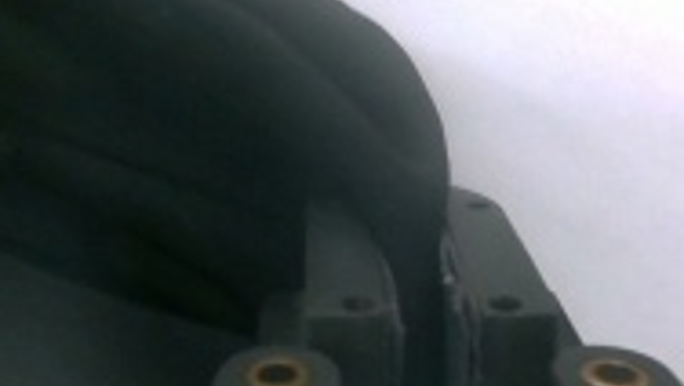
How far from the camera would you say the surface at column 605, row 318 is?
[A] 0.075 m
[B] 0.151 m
B
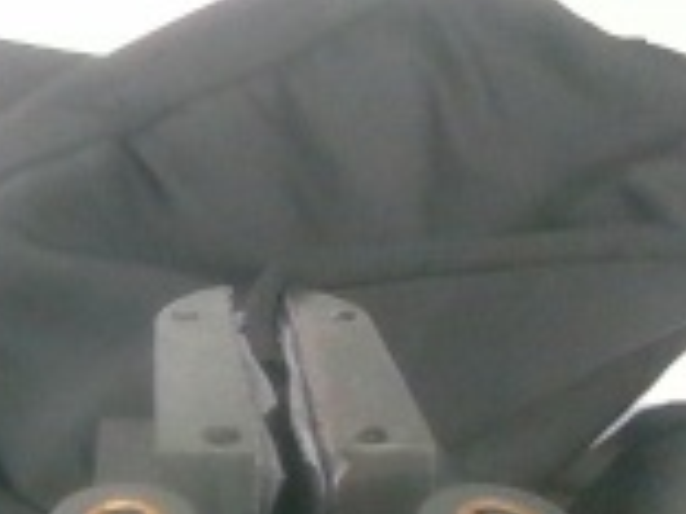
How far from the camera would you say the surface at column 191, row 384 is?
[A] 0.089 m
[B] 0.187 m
A
